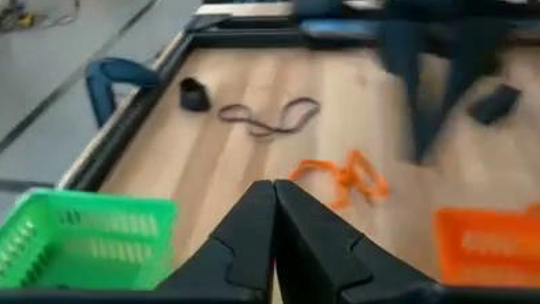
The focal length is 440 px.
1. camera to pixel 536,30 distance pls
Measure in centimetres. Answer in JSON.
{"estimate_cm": 24.0}
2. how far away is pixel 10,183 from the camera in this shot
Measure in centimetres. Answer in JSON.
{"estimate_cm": 181.0}
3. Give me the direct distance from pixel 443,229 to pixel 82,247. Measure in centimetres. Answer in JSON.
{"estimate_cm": 23.7}
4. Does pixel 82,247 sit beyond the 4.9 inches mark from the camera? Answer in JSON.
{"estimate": true}
